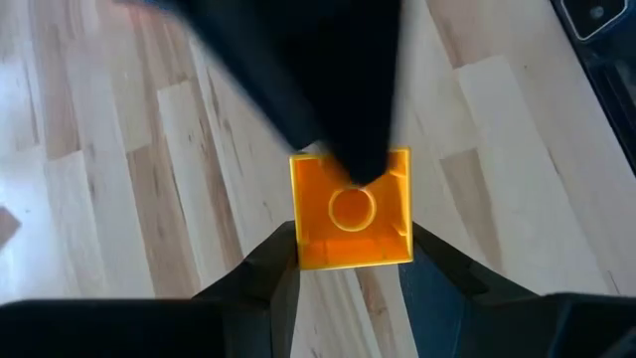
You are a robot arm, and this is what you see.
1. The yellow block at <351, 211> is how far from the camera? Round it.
About 9 cm.
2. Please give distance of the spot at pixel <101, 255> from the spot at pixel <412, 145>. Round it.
Roughly 30 cm in a straight line.
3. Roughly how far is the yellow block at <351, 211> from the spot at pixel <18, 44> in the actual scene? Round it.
Best guess: 44 cm.
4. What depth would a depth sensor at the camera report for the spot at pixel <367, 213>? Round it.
Roughly 9 cm.
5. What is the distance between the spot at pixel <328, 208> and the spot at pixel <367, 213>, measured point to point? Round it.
It comes to 1 cm.
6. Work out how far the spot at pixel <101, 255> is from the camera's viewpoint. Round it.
Estimated at 30 cm.
